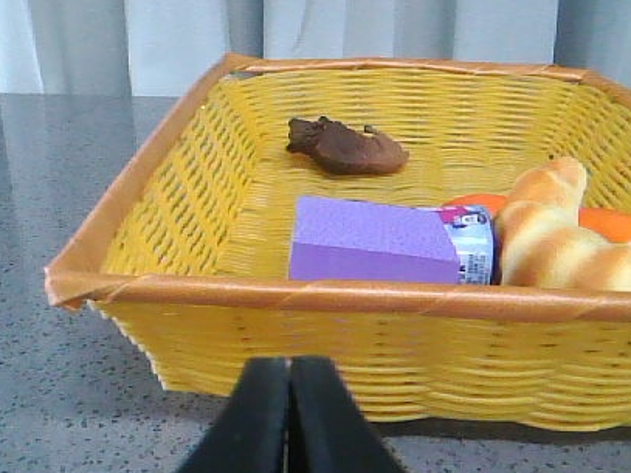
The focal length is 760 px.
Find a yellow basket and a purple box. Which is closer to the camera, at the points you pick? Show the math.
Yellow basket: pixel (180, 252), depth ~ 35.1 cm
Purple box: pixel (346, 238), depth ~ 28.1 cm
Depths: 28.1 < 35.1
Closer to the camera: purple box
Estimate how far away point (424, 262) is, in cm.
27.1
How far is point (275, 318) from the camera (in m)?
0.239
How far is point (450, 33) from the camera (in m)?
0.734
